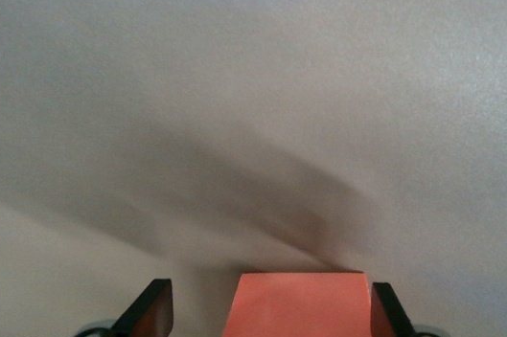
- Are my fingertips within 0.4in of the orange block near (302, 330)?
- No
